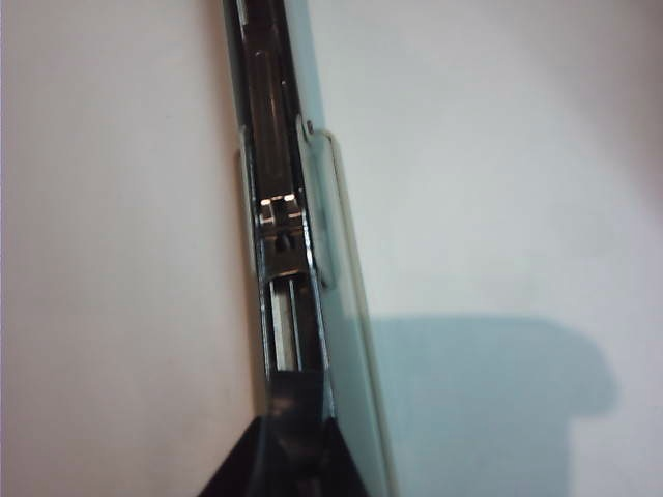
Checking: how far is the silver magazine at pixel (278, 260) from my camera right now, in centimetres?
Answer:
Approx. 13.1 centimetres.
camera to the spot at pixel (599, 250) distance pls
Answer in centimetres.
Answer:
Approx. 15.1 centimetres.
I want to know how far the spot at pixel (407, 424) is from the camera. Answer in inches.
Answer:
Approx. 5.5 inches.
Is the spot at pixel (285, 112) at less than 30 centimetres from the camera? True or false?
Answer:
True.
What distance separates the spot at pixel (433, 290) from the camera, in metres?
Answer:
Approx. 0.152 metres.
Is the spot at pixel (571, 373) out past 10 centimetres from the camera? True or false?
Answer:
True.
